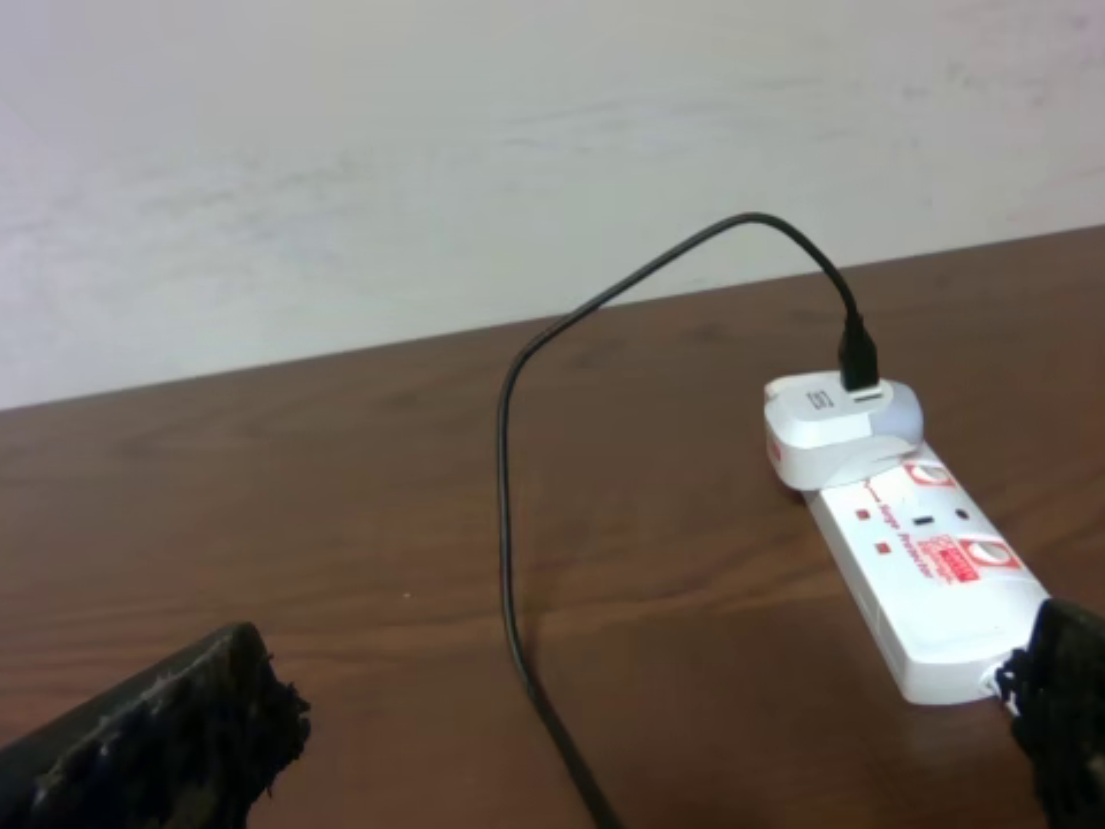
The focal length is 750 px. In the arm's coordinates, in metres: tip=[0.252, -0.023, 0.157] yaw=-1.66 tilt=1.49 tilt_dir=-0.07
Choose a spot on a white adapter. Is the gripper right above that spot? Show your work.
White adapter: at (832, 424)
Where the gripper would land: below the picture
Offset right in the picture ≈ 0.073 m
Offset up in the picture ≈ 0.221 m
Picture right, in the arm's axes = (cos(yaw), sin(yaw)) = (cos(-1.66), sin(-1.66)) = (-0.089, -0.996)
Picture up, in the arm's axes = (-sin(yaw), cos(yaw)) = (0.996, -0.089)
Move = offset right × picture right + offset up × picture up = 0.073 × (-0.089, -0.996) + 0.221 × (0.996, -0.089) = (0.214, -0.092) m
New position = tip + move = (0.252, -0.023) + (0.214, -0.092) = (0.466, -0.115) m
Length of the move = √(0.214² + (-0.092)²) = 0.233 m
Lined up (within 0.02 m)? 0.233 ≥ 0.02, so no
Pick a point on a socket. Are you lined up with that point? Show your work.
Socket: at (921, 572)
Where the gripper would land: below the picture
Offset right in the picture ≈ 0.091 m
Offset up in the picture ≈ 0.156 m
Picture right, in the arm's axes = (cos(yaw), sin(yaw)) = (cos(-1.66), sin(-1.66)) = (-0.089, -0.996)
Picture up, in the arm's axes = (-sin(yaw), cos(yaw)) = (0.996, -0.089)
Move = offset right × picture right + offset up × picture up = 0.091 × (-0.089, -0.996) + 0.156 × (0.996, -0.089) = (0.147, -0.105) m
New position = tip + move = (0.252, -0.023) + (0.147, -0.105) = (0.399, -0.128) m
Length of the move = √(0.147² + (-0.105)²) = 0.181 m
Lined up (within 0.02 m)? 0.181 ≥ 0.02, so no
